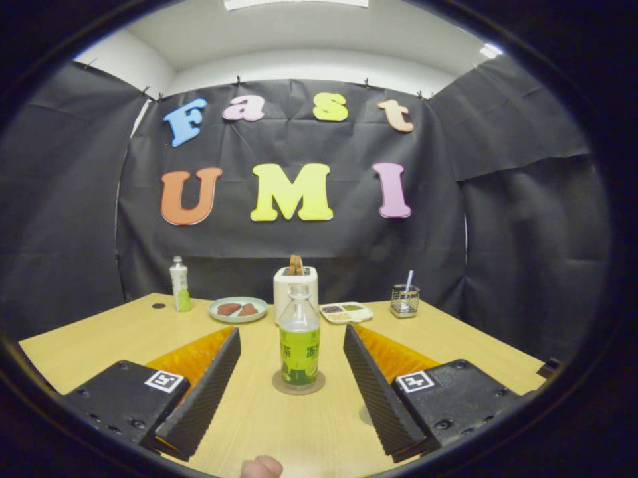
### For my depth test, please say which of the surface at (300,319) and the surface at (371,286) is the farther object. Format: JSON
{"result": "surface at (371,286)"}

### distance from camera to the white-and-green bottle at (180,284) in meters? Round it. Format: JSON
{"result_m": 0.57}

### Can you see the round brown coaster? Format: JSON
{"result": true}

